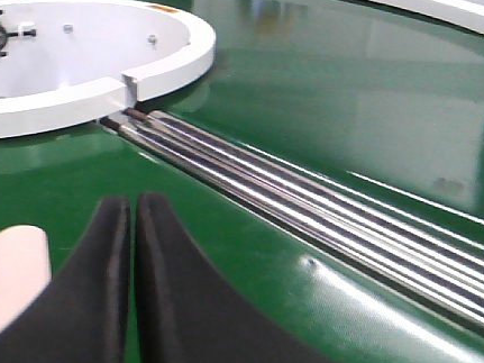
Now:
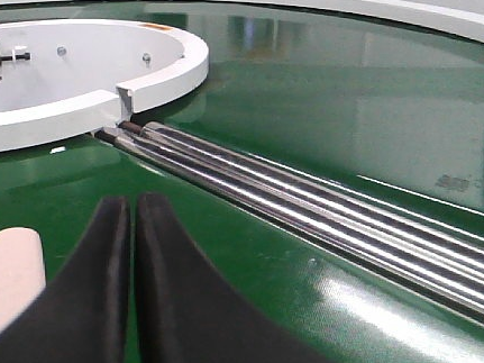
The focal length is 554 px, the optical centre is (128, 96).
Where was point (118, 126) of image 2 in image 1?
[122, 113]
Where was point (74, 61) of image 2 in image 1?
[80, 39]
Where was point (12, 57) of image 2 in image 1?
[19, 34]
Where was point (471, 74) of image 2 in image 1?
[475, 70]
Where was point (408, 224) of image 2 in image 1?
[401, 227]
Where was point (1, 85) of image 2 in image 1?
[7, 61]
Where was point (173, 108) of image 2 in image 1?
[177, 96]
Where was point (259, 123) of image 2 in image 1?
[262, 115]
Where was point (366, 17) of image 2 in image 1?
[372, 3]
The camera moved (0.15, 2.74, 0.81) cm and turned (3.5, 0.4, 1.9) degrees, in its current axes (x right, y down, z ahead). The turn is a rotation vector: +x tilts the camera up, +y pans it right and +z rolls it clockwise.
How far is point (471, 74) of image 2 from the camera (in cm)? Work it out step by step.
Same point in image 1: (475, 70)
Lens distortion: small
With the camera's turn undone = (475, 70) rotated by (-3.5, -0.4, -1.9) degrees = (469, 93)
Disparity in y = 93 - 74 = 19 px
Pixels from centre = 93 - 96 = -3 px
Depth = (focal length × move down - pixels from centre × move ahead) / disparity = (554 × 2.74 - (-3) × 0.81) / 19 = (1517.96 - (-2.43)) / 19 = 1520.39 / 19 = 80.0 cm
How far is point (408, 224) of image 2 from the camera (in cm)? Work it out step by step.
Same point in image 1: (401, 227)
Lens distortion: small
With the camera's turn undone = (401, 227) rotated by (-3.5, -0.4, -1.9) degrees = (405, 254)
Disparity in y = 254 - 224 = 30 px
Pixels from centre = 254 - 96 = 158 px
Depth = (focal length × move down - pixels from centre × move ahead) / disparity = (554 × 2.74 - 158 × 0.81) / 30 = (1517.96 - 127.98) / 30 = 1389.98 / 30 = 46.3 cm
